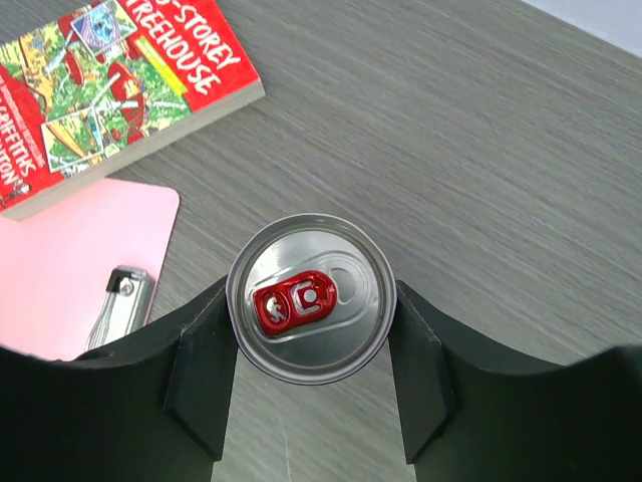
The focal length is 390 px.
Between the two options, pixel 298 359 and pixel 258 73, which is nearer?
pixel 298 359

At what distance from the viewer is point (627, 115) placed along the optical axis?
0.874ft

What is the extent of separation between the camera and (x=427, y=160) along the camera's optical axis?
0.27 meters

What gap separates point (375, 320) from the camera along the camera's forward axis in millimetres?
117

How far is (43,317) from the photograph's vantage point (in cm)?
25.3

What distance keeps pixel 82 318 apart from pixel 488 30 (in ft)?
1.14

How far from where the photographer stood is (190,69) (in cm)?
27.1

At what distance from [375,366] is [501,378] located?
191 millimetres

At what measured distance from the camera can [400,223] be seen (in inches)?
10.12

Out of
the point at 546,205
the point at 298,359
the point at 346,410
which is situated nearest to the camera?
the point at 298,359

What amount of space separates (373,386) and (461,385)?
0.18m

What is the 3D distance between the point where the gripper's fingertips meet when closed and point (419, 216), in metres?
0.13

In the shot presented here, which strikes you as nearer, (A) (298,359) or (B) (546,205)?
(A) (298,359)

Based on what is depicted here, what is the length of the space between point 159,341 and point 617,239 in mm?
277

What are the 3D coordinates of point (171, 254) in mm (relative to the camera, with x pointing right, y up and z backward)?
(-101, -9, -260)

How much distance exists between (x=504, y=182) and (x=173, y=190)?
0.22 metres

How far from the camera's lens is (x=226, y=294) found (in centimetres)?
12.1

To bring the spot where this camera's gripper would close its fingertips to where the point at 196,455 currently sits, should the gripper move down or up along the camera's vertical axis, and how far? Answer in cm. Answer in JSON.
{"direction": "down", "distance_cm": 3.3}

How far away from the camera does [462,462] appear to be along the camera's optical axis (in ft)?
0.24

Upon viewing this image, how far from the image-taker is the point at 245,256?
0.12 metres

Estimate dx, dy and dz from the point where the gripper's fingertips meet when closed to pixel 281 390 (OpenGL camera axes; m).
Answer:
(-0.022, -0.072, -0.087)

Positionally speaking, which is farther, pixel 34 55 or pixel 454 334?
pixel 34 55

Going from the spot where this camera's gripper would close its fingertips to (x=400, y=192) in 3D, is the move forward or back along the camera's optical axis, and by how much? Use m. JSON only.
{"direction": "forward", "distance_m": 0.113}

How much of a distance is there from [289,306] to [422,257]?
0.508 ft

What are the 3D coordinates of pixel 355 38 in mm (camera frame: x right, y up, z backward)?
(25, 151, -292)

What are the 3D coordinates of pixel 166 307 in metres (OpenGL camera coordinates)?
(-0.101, -0.043, -0.252)

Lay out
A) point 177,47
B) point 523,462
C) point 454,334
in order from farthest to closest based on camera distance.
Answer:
point 177,47 > point 454,334 > point 523,462
